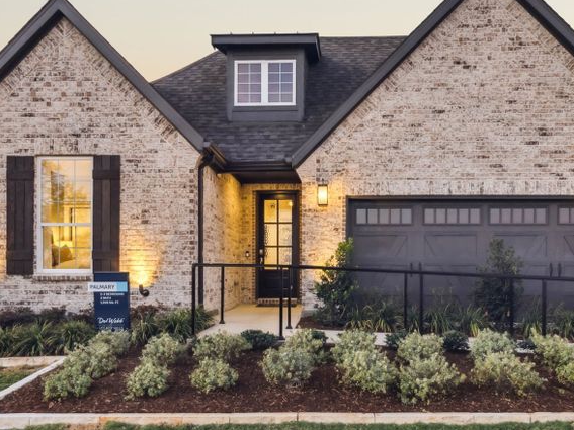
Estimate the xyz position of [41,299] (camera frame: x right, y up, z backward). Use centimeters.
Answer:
(-452, -157, -931)

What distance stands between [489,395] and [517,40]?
694 cm

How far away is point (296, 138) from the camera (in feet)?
33.4

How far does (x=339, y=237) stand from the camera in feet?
29.9

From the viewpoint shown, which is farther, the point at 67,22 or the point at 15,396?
the point at 67,22

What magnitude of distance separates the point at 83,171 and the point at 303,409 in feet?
22.5

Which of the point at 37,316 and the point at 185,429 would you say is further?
the point at 37,316

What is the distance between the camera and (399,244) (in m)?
9.18

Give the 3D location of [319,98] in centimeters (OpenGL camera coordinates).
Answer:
(82, 282, -1117)

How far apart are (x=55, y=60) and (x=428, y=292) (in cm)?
847

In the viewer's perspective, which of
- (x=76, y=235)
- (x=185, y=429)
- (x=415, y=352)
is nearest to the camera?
(x=185, y=429)

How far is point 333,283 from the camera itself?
8431 mm

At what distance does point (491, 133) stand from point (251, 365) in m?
6.22

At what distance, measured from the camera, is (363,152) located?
355 inches

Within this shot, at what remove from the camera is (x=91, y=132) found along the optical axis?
9.19 m

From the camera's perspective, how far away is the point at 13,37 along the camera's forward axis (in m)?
9.12

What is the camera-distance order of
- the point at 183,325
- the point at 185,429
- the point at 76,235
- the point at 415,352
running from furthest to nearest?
1. the point at 76,235
2. the point at 183,325
3. the point at 415,352
4. the point at 185,429

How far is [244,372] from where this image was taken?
18.5ft

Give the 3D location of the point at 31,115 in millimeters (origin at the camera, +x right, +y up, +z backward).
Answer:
(-4754, 1887, -9358)

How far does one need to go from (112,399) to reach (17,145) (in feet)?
20.4

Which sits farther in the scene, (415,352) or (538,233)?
(538,233)

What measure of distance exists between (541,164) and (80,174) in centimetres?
887

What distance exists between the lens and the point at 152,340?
6228 mm
